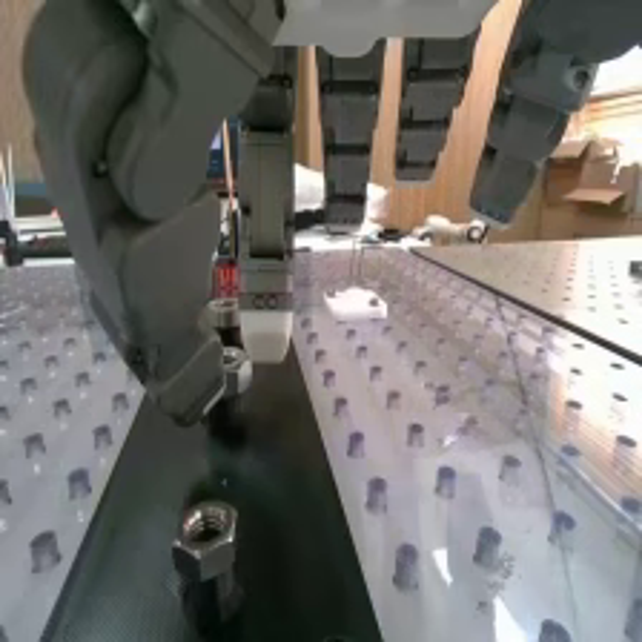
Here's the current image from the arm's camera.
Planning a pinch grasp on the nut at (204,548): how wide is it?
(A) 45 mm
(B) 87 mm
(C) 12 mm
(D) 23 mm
(C) 12 mm
